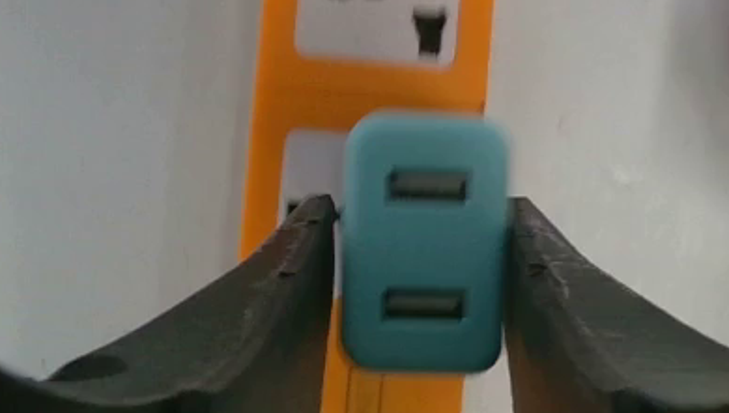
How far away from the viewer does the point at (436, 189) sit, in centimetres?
12.4 centimetres
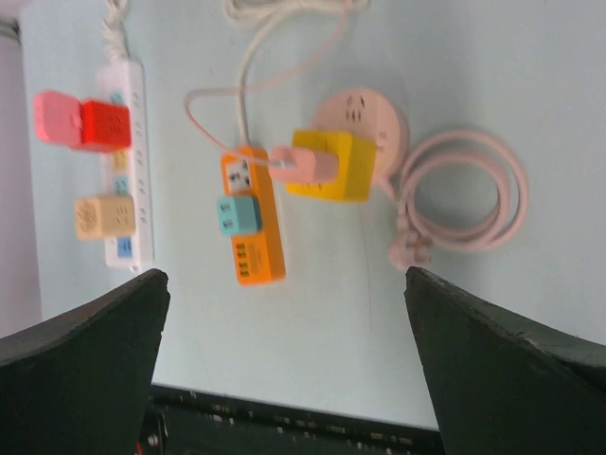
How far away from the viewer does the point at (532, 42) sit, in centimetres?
34.9 centimetres
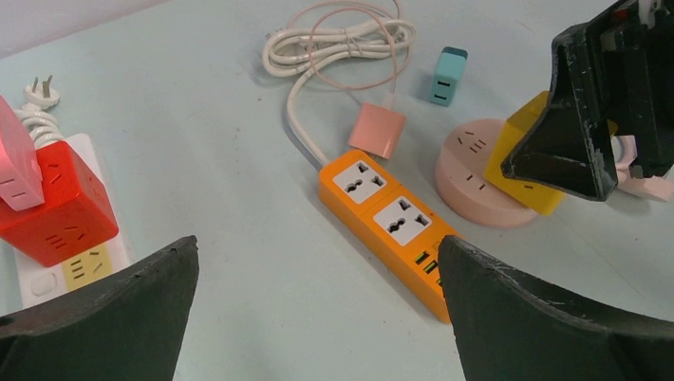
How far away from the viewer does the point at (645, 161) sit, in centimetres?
23.3 centimetres
